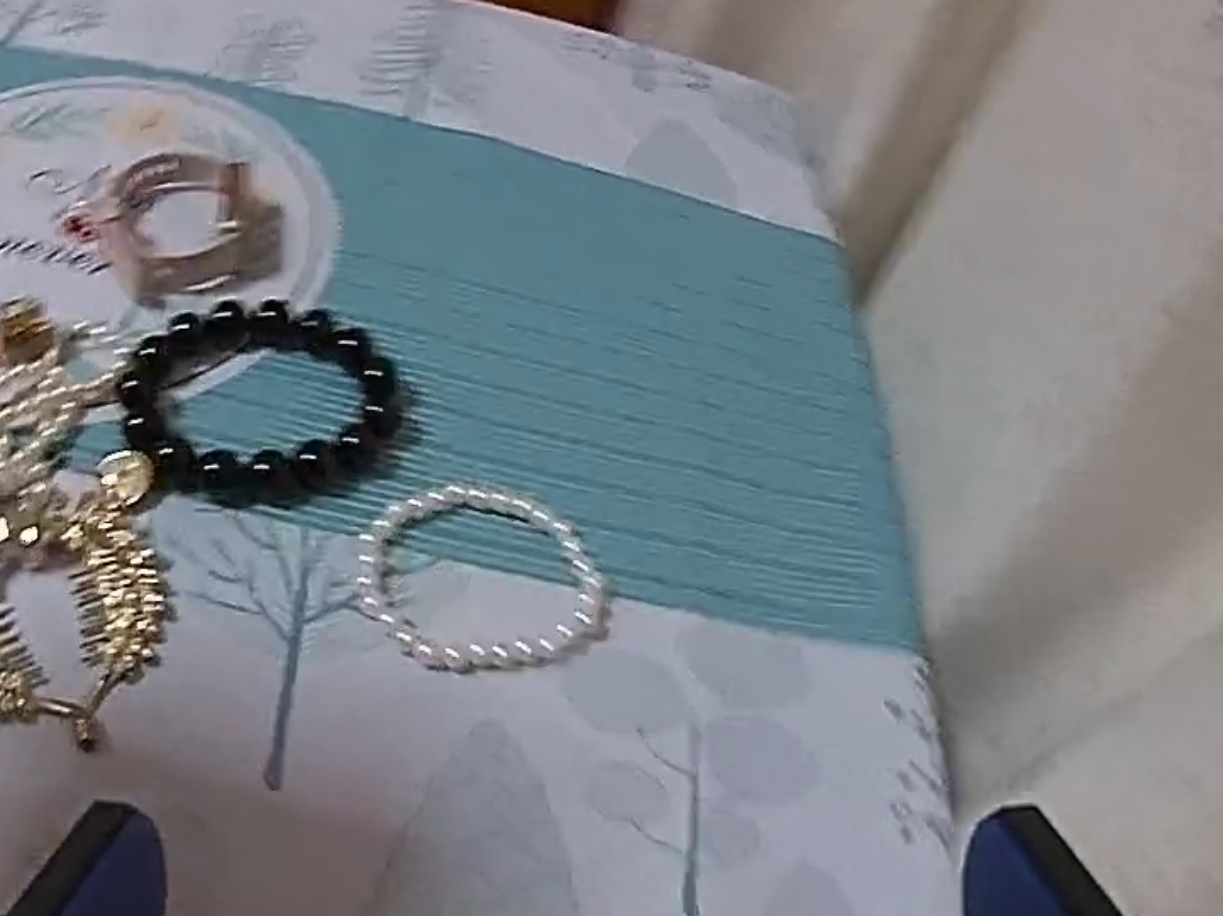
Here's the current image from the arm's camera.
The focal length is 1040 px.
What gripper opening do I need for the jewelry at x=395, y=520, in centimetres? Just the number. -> 7.8
